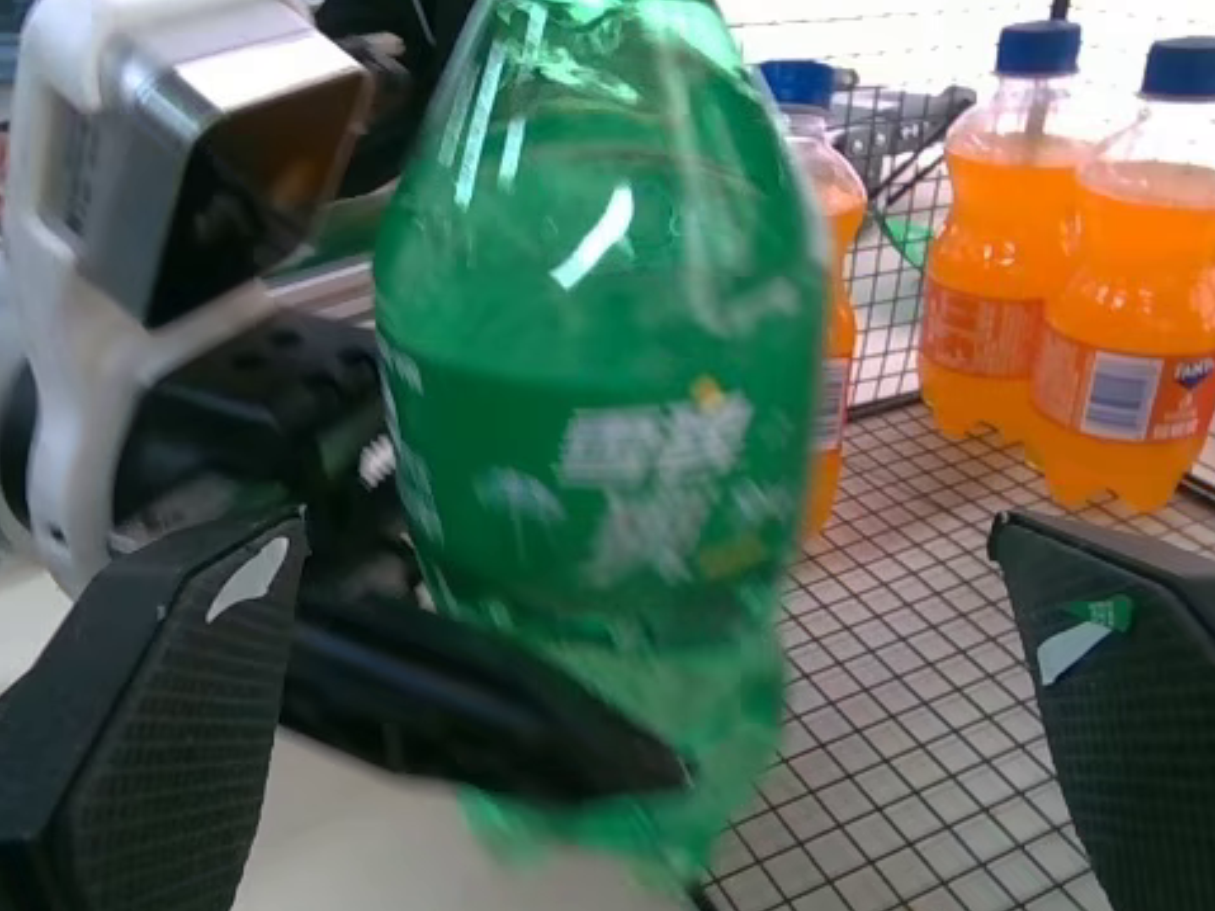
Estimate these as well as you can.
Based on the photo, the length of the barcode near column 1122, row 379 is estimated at 0.03 meters.
